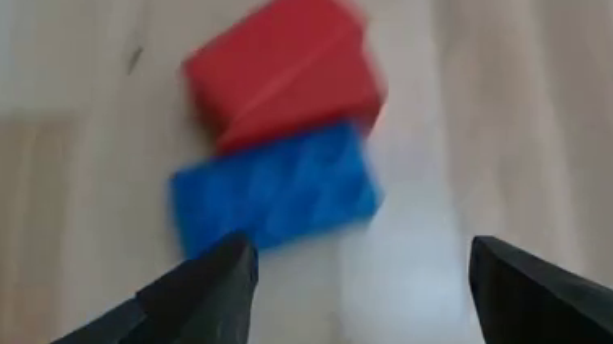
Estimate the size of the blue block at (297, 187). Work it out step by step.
True size: about 6.5 cm
Edge pixels: (175, 222), (369, 167)
Size in the image = sqrt((369 - 175)^2 + (222 - 167)^2) = 202 px
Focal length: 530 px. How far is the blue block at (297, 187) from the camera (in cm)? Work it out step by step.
Distance from the camera = focal length * true size / size in the image = 530 * 6.5 / 202 = 17.1 cm
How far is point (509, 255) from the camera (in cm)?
9.2
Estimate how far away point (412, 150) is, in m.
0.200
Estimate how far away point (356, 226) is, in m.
0.188
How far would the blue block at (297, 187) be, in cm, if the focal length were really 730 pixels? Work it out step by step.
Distance from the camera = focal length * true size / size in the image = 730 * 6.5 / 202 = 23.5 cm
